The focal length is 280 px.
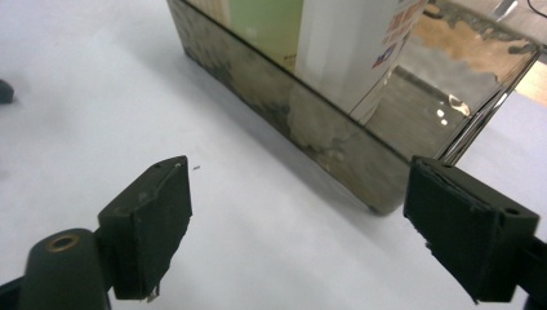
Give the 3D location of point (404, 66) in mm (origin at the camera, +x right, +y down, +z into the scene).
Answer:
(135, -90, 286)

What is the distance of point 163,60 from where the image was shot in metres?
0.29

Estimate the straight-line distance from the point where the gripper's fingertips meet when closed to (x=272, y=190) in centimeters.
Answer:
11.3

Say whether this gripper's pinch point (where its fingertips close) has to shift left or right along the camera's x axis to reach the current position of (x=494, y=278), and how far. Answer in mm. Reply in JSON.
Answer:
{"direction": "right", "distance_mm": 44}

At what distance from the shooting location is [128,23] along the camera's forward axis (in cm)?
32.1

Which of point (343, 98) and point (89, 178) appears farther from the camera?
point (89, 178)

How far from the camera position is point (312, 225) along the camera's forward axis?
210 mm

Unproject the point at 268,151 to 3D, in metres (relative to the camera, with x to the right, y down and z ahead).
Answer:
(-0.003, -0.002, 0.240)

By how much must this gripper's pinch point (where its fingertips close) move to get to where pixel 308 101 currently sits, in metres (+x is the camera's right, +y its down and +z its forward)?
(0.014, -0.041, 0.069)

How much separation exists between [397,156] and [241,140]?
13.4cm

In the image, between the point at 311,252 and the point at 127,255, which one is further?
the point at 311,252

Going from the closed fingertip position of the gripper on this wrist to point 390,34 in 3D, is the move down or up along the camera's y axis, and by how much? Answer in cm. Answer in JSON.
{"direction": "up", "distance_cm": 7.1}

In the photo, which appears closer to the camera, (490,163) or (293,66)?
(293,66)

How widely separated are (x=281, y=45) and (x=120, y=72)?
184 millimetres

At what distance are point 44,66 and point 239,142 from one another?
227 mm

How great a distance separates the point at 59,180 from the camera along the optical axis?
22.7 cm

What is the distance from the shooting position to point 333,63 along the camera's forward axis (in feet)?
0.53

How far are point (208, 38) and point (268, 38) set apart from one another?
0.217 feet

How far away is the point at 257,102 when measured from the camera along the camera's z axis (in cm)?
24.1

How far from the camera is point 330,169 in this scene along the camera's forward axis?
0.22 metres

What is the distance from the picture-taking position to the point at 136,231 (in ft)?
0.21

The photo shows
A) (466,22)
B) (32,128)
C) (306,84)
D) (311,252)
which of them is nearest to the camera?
(306,84)

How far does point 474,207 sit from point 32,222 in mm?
273

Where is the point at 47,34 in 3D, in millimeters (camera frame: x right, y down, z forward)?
(-254, -135, 313)

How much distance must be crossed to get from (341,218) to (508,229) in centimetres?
15.4

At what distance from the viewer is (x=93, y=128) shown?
25.1 cm

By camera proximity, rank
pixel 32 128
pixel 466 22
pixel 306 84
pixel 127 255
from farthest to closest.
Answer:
1. pixel 32 128
2. pixel 466 22
3. pixel 306 84
4. pixel 127 255
